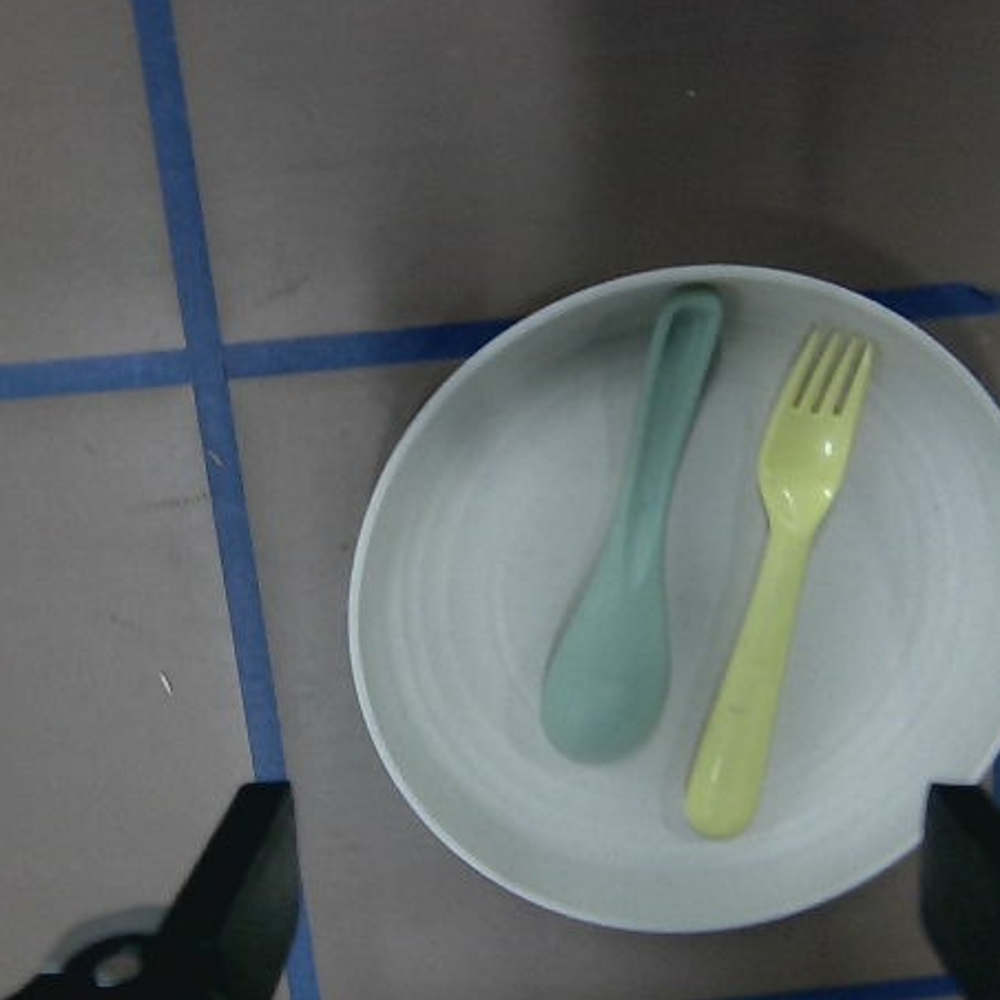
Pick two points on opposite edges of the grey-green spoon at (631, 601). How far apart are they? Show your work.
Physical size ≈ 13.5 cm
Edge pixels: (582, 759), (720, 320)
Size in pixels = sqrt((720 - 582)^2 + (759 - 320)^2) = 460 px
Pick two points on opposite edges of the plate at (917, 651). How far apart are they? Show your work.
Physical size ≈ 19.8 cm
Edge pixels: (449, 844), (943, 350)
Size in pixels = sqrt((943 - 449)^2 + (844 - 350)^2) = 699 px
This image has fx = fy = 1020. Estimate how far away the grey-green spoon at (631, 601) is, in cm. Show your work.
Depth = focal length * physical size / size in pixels = 1020 * 13.5 / 460 = 29.9 cm
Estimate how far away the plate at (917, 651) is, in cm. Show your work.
Depth = focal length * physical size / size in pixels = 1020 * 19.8 / 699 = 28.9 cm
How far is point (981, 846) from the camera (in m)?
0.127
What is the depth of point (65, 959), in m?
0.322
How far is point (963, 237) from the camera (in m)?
0.278
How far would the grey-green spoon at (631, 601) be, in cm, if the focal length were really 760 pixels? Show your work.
Depth = focal length * physical size / size in pixels = 760 * 13.5 / 460 = 22.3 cm
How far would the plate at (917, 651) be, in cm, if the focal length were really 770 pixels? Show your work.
Depth = focal length * physical size / size in pixels = 770 * 19.8 / 699 = 21.8 cm
